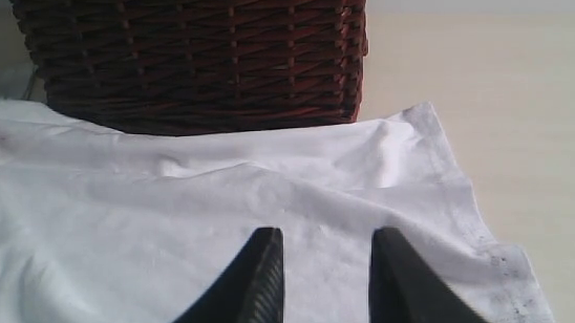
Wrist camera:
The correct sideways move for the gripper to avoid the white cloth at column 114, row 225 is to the right.
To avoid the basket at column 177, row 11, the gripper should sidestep right.
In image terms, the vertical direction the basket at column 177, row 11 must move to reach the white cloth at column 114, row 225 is down.
